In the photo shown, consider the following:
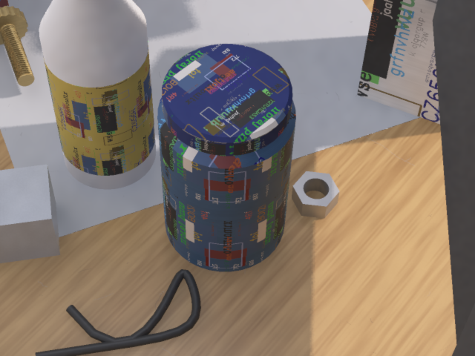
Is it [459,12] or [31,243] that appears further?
[31,243]

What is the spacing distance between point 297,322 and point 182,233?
0.085m

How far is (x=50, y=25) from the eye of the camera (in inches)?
21.40

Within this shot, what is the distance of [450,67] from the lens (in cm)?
53.3

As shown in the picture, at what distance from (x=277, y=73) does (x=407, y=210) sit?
158 mm

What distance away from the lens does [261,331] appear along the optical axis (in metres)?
0.578

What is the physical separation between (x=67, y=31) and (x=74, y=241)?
14.1 cm

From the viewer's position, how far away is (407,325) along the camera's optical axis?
1.908 ft

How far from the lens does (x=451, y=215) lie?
0.503 m

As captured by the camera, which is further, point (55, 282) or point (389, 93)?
point (389, 93)

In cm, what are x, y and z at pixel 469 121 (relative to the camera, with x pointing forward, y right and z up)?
(47.4, 11.1, 2.7)

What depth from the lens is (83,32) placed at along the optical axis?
533mm

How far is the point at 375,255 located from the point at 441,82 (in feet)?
0.389

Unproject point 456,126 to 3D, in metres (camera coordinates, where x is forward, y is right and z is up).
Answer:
(0.504, 0.112, 0.026)

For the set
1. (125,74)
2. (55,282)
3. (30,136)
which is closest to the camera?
(125,74)

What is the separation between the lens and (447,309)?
589mm

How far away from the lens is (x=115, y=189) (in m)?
0.635
